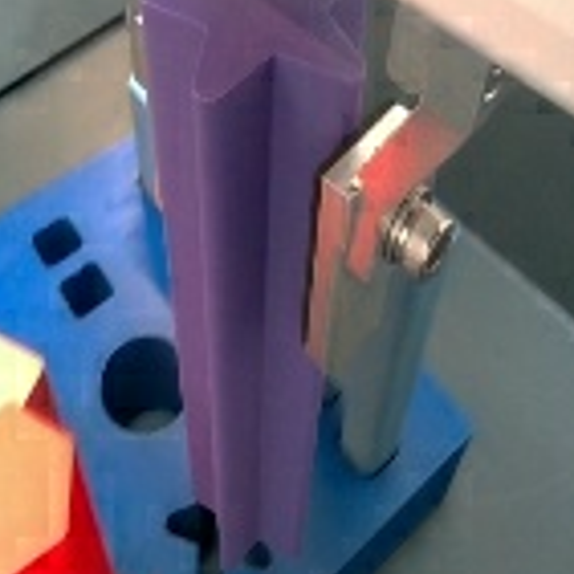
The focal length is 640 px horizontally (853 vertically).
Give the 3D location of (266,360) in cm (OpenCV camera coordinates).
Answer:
(-0.5, 1.4, 16.4)

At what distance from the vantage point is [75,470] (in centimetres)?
16.4

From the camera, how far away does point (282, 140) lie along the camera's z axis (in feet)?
0.405

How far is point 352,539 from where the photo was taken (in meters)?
0.265

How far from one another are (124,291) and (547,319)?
0.825 feet

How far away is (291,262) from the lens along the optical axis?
0.458 feet

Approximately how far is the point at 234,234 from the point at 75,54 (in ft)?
1.394

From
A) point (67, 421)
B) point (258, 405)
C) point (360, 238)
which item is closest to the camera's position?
point (360, 238)

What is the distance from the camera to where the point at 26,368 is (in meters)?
0.235

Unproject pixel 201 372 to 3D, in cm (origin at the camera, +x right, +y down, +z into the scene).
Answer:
(-2.3, 1.8, 17.2)

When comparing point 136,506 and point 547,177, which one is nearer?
point 136,506

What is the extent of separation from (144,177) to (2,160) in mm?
152

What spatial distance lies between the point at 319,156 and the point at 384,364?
12.6cm

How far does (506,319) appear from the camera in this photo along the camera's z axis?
39.4cm

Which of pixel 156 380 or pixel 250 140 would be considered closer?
pixel 250 140

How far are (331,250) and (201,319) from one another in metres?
0.047

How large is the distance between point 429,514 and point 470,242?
15.3cm

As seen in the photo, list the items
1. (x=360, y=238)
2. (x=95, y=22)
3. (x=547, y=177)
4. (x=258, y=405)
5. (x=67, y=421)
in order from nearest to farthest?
(x=360, y=238) < (x=258, y=405) < (x=67, y=421) < (x=547, y=177) < (x=95, y=22)

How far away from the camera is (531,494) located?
336 millimetres

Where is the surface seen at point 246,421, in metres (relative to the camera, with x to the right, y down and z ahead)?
(-0.011, 0.028, 0.174)

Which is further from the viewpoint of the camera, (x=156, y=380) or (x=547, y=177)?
(x=547, y=177)

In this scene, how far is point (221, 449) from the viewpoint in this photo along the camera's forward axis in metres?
0.173

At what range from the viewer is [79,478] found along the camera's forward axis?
6.62 inches
